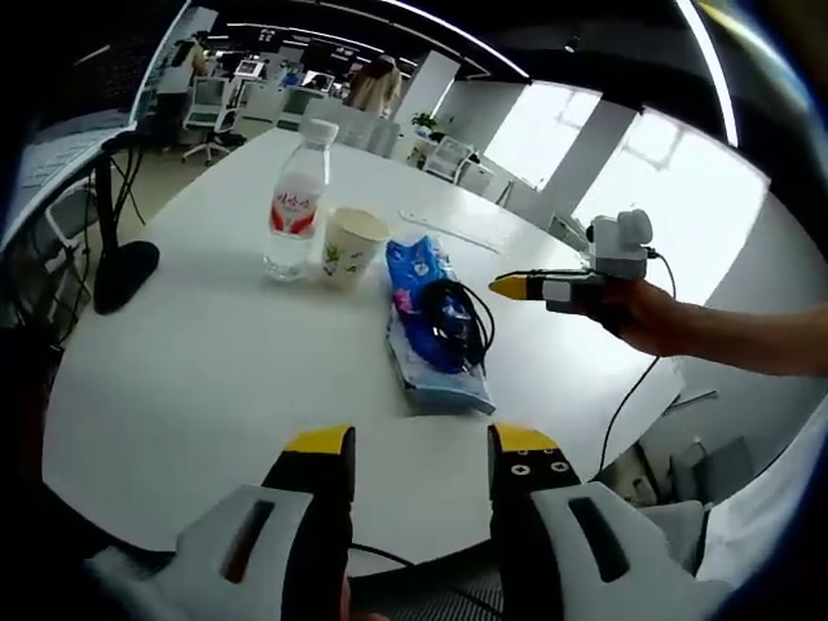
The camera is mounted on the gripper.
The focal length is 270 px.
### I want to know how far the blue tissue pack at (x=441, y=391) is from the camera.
23.7cm

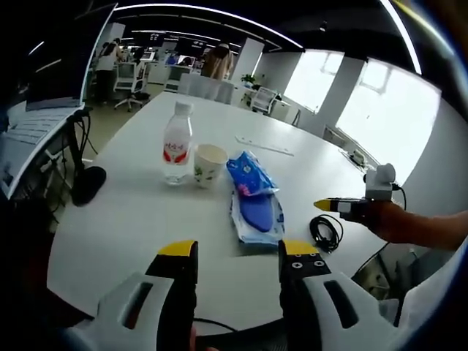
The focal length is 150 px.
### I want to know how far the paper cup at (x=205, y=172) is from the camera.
30.7cm

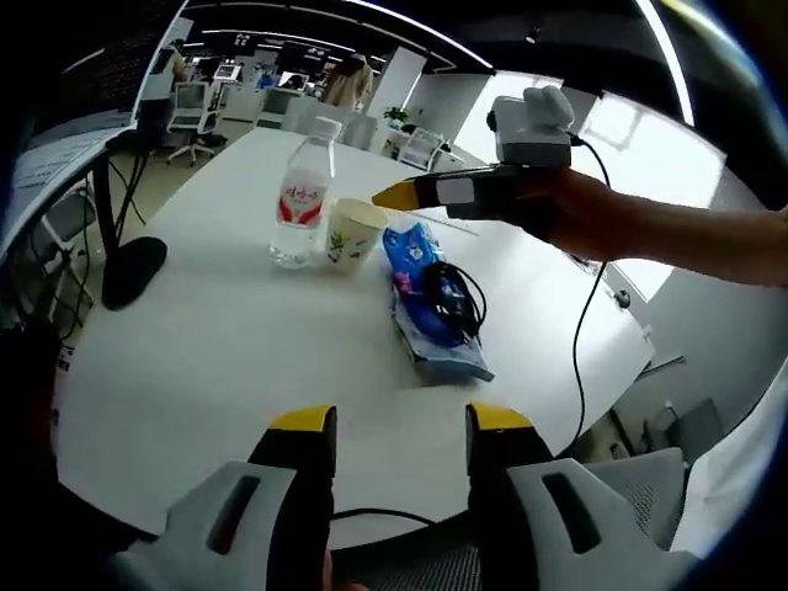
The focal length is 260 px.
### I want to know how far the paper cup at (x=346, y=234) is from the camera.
28.6cm

